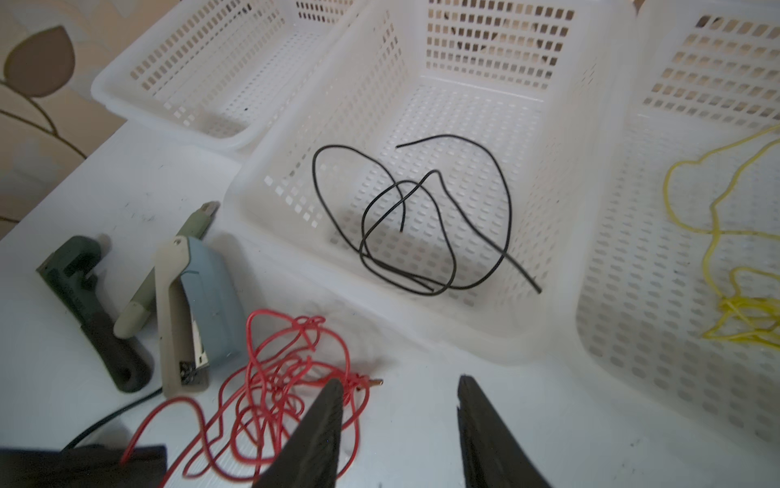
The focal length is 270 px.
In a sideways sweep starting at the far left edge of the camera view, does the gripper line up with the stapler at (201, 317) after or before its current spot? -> Before
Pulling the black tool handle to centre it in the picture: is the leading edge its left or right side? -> Right
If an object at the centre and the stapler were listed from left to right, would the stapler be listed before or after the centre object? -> Before
